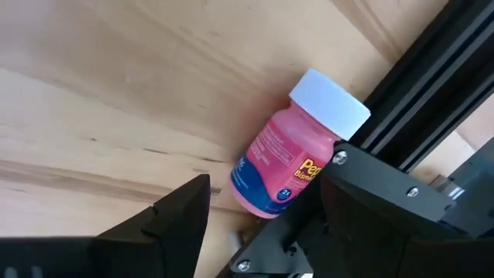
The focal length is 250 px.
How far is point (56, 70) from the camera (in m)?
0.10
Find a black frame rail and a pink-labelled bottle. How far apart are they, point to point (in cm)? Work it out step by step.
Black frame rail: at (417, 116), depth ≈ 16.7 cm
Pink-labelled bottle: at (294, 147), depth ≈ 12.2 cm
Difference in the image plane ≈ 9.4 cm
Depth difference = 16.7 - 12.2 = 4.5 cm
Straight-line distance = sqrt(difference in the image plane^2 + depth difference^2) = sqrt(9.4^2 + 4.5^2) = 10.4 cm
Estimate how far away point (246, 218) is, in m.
0.19
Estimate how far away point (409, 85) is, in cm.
14.7
